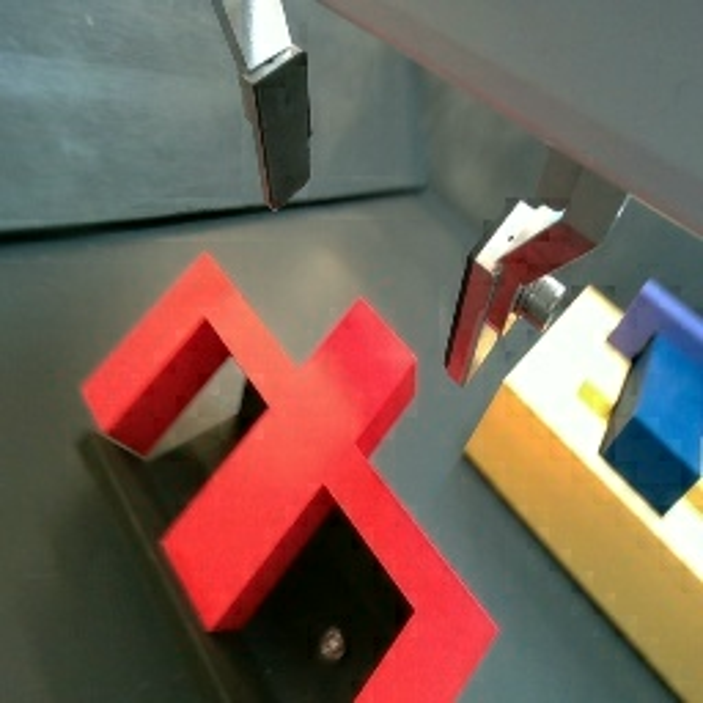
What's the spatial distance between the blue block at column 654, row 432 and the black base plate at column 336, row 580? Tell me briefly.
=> Approximately 17.9 cm.
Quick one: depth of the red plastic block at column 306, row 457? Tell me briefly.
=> Estimated at 15.2 cm.
